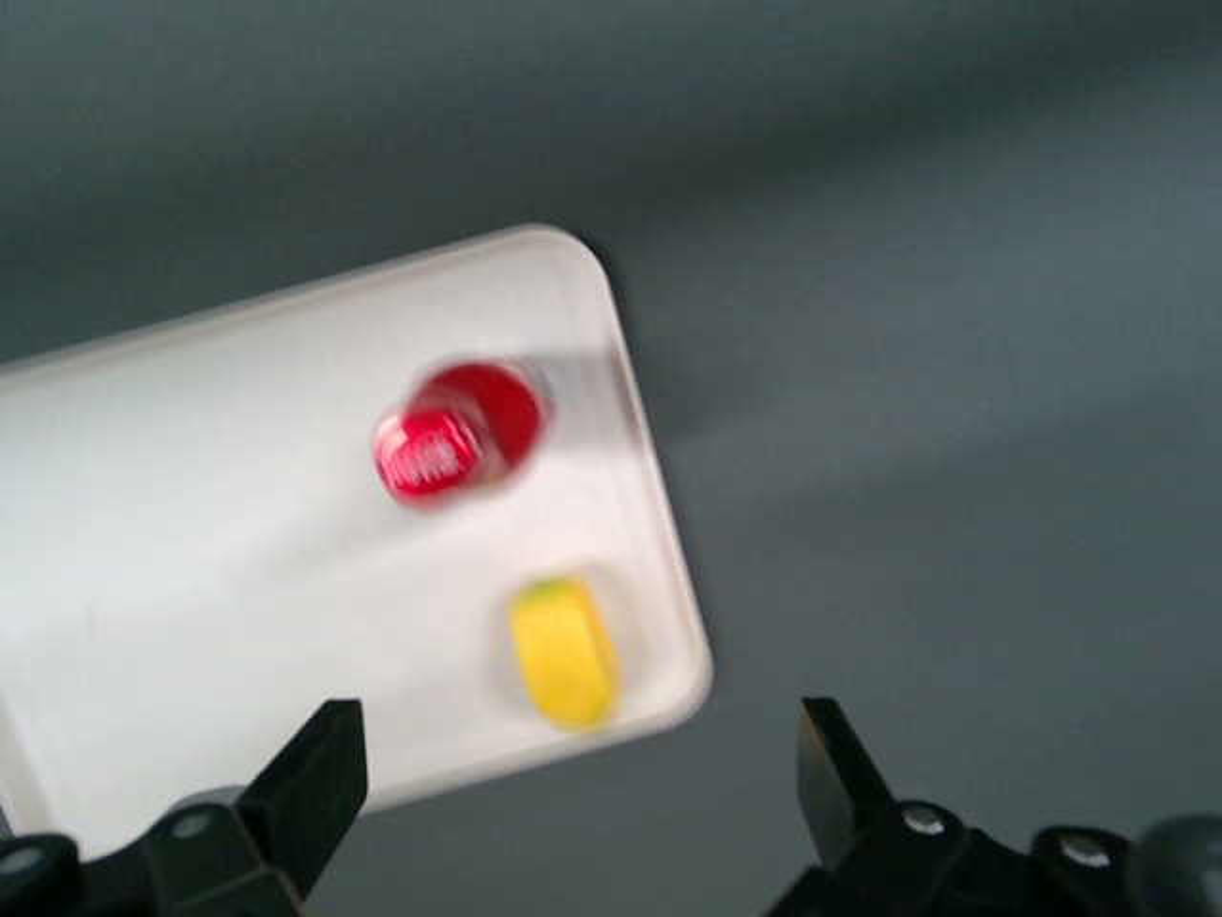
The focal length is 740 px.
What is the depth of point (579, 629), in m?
0.34
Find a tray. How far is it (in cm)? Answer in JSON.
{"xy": [214, 572], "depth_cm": 37.8}
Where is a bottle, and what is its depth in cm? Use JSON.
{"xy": [472, 421], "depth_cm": 25.1}
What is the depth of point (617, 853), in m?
0.41
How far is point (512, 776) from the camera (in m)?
0.40
